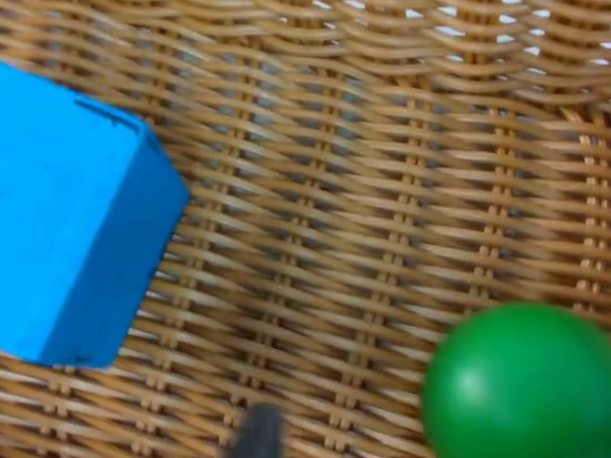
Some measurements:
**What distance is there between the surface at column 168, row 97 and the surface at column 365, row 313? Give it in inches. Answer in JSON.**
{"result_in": 3.2}

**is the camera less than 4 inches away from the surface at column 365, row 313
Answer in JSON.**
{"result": false}

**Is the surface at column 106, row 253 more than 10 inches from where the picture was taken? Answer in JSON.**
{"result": false}

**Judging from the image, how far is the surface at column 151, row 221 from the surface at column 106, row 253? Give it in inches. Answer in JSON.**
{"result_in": 0.9}

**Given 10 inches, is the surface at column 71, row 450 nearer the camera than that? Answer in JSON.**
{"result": true}

